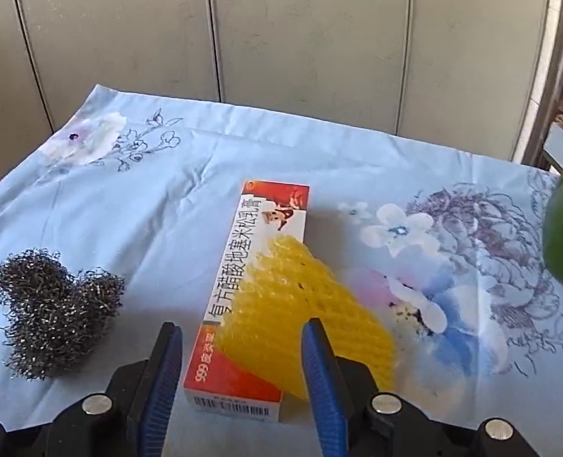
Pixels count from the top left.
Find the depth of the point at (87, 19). Approx. 0.612 m.
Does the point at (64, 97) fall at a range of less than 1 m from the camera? Yes.
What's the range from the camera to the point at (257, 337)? Approx. 0.138 m.
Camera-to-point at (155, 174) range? Approx. 0.283 m.
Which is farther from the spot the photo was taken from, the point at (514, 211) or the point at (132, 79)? The point at (132, 79).
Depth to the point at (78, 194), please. Approx. 0.270 m.
